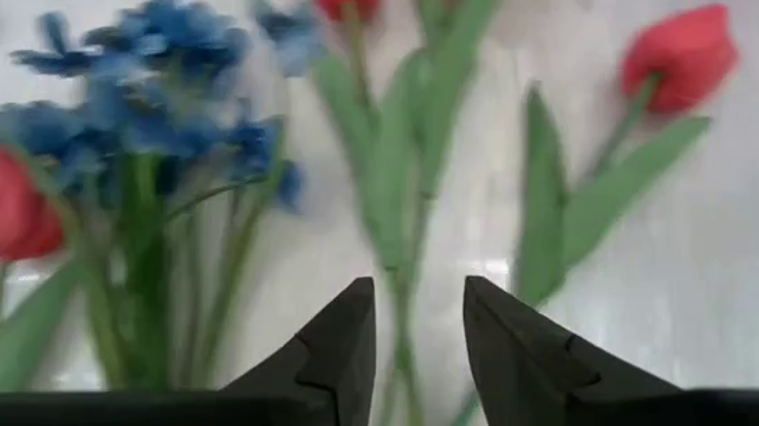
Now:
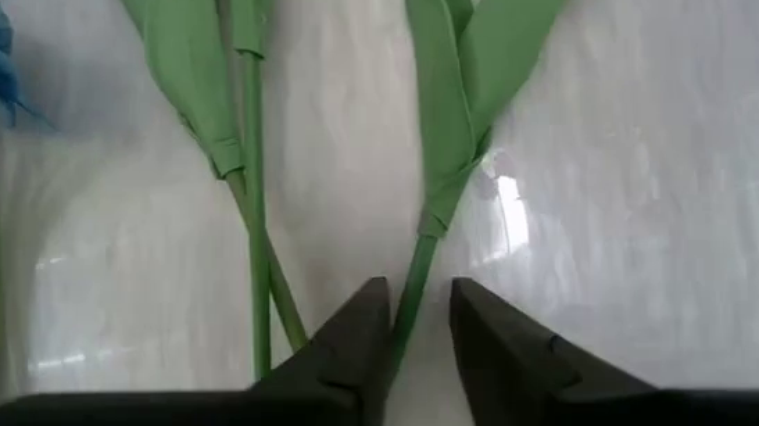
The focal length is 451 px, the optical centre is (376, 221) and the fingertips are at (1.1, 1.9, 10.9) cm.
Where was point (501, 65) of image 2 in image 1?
[578, 237]
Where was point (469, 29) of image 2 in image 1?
[566, 207]
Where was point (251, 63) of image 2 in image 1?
[422, 200]
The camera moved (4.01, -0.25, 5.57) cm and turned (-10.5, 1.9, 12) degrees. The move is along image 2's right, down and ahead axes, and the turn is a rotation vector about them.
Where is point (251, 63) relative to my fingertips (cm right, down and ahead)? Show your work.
Match in image 1: (422, 200)
Lens distortion: small
Corrected for the turn = (422, 200) rotated by (10.5, -1.9, -12) degrees = (394, 108)
Parallax in x = 394 - 251 = 143 px
Pixels from centre = 394 - 376 = 18 px
Depth = (focal length × move right - pixels from centre × move ahead) / parallax = (451 × 4.01 - 18 × 5.57) / 143 = (1808.51 - 100.26) / 143 = 1708.25 / 143 = 11.9 cm
Right of the camera = (x - centre x) × depth / focal length = (251 - 376) × 11.9 / 451 = -3.3 cm
Down from the camera = (y - centre y) × depth / focal length = (63 - 221) × 11.9 / 451 = -4.2 cm
From the fingertips = (right, down, depth) - fingertips = (-3.3, -4.2, 11.9) - (1.1, 1.9, 10.9) = (-4.4, -6.1, 1.0) cm
If I closed now, would that point be between the fingertips? no
